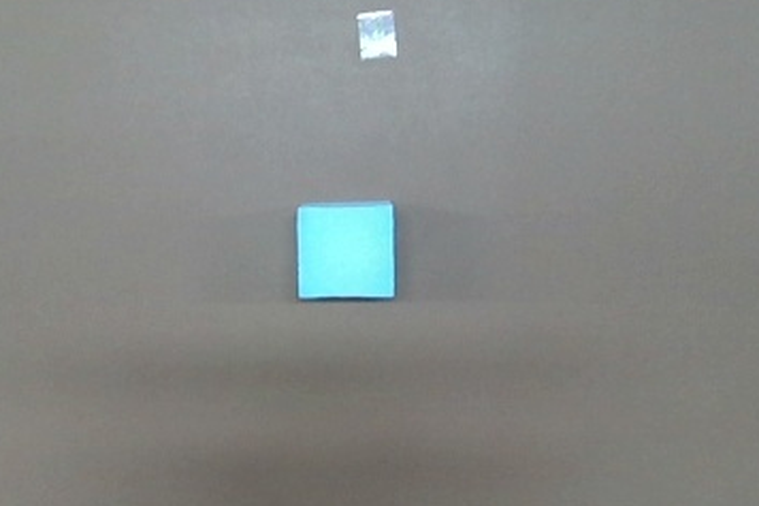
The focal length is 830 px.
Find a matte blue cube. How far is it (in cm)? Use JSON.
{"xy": [346, 240], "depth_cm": 53.7}
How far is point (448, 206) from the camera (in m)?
0.578
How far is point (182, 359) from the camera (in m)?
0.608
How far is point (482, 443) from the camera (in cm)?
60.6
